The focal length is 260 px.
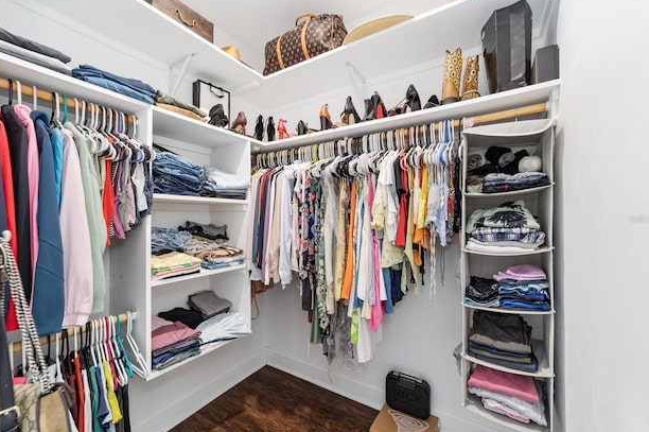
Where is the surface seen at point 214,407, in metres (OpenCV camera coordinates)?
(-0.76, 1.31, 1.79)

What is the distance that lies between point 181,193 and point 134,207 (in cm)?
28

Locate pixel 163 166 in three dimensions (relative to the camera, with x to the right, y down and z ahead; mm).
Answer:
(-822, -254, 1347)

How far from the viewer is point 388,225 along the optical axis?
1268 millimetres

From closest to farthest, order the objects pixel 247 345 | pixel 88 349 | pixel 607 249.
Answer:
1. pixel 607 249
2. pixel 88 349
3. pixel 247 345

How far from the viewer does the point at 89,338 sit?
1097 millimetres

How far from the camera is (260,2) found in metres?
1.80

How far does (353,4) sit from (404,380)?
2.48 metres

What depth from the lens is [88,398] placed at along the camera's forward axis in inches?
40.6

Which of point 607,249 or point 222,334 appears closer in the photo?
point 607,249

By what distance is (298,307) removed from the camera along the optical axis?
6.97ft

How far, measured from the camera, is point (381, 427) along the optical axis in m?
1.45

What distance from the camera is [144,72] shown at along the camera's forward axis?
158 cm

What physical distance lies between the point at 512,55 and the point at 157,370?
2.16 meters

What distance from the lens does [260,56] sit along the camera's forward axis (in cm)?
235

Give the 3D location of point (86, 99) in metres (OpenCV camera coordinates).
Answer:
(-1.04, -0.51, 1.15)

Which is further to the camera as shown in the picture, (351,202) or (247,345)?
(247,345)

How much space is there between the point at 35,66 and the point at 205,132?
701 millimetres

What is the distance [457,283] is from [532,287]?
1.61 ft

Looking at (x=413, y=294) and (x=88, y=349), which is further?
(x=413, y=294)

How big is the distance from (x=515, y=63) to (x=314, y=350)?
2.14 meters

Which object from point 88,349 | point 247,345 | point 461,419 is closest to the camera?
point 88,349

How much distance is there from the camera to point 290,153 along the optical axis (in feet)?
5.93
